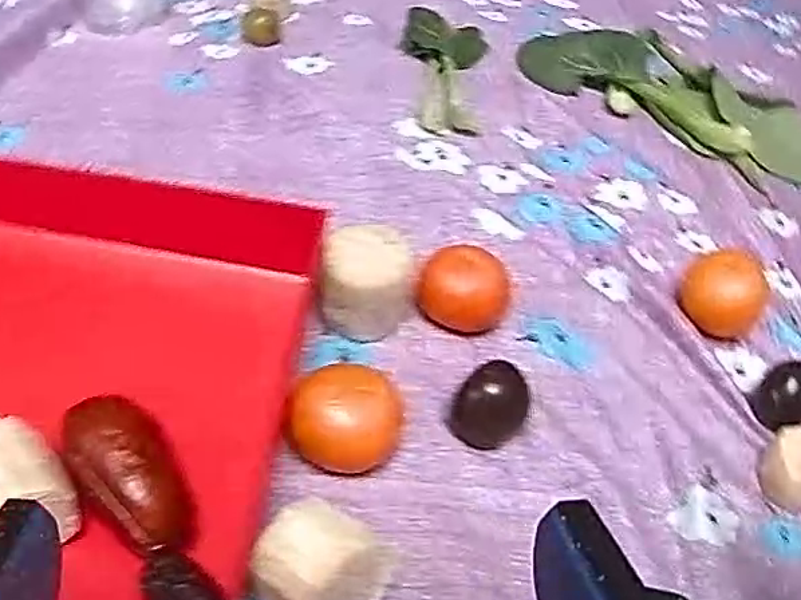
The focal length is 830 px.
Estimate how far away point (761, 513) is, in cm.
23.4
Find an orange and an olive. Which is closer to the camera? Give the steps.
Orange: at (721, 293), depth: about 28.7 cm
Olive: at (490, 403), depth: about 24.9 cm
Depths: 24.9 < 28.7
Closer: olive
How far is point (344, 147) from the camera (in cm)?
39.0
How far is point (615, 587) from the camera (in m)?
0.090
